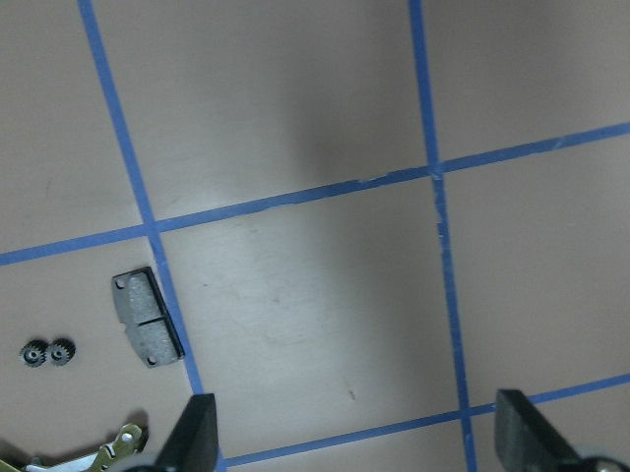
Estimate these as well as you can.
- From the wrist camera, does the small black toothed bearing gear at (x=62, y=349) show up left or right of the gripper?
= left
- How far must you still advance to be level with the small black toothed bearing gear at (x=62, y=349) in millimeters? Roughly is fine. Digits only.
= 225
